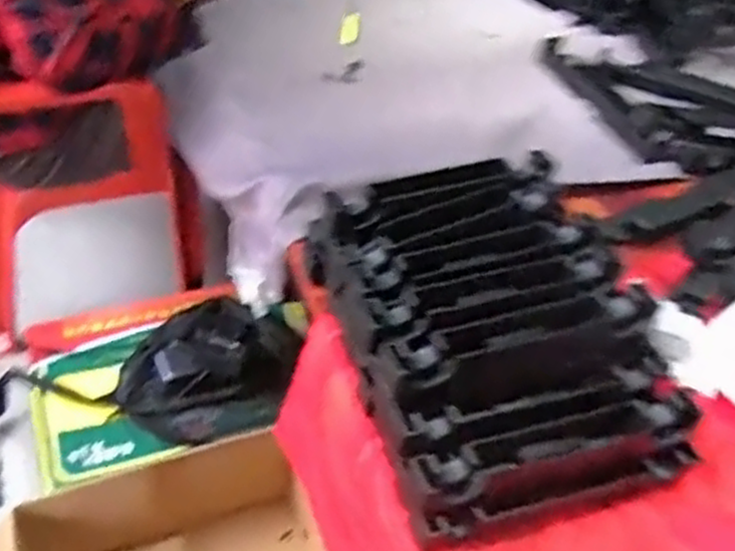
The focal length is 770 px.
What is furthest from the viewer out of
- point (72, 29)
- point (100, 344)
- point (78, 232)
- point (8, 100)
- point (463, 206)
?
point (78, 232)

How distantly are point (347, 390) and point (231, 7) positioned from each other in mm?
568

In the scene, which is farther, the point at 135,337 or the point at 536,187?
the point at 135,337

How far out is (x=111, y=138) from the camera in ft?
3.083

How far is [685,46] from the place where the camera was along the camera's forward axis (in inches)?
35.89

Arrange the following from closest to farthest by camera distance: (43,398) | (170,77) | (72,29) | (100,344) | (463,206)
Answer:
(463,206) < (72,29) < (170,77) < (43,398) < (100,344)

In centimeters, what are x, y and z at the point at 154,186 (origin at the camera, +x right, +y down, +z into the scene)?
(-29.6, -12.3, 102.2)

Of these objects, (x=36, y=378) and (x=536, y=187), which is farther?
(x=36, y=378)

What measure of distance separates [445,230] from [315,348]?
0.141 meters

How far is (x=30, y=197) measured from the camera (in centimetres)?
99.6

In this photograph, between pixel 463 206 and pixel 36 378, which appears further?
pixel 36 378

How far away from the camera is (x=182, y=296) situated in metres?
1.172

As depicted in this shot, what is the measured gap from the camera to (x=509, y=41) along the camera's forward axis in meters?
0.940

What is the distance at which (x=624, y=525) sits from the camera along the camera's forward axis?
0.541 m

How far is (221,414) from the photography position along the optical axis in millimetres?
1068

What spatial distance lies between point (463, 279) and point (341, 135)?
28.8 cm

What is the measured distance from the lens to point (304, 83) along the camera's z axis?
84.6 centimetres

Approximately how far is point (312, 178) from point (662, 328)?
1.024 ft

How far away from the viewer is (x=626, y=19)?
1015 millimetres

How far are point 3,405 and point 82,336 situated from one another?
0.513ft

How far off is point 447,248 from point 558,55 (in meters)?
0.440

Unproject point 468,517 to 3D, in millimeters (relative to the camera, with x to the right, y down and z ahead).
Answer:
(58, 149, 508)

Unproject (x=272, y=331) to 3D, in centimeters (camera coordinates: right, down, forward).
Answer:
(-13.6, 7.8, 107.2)
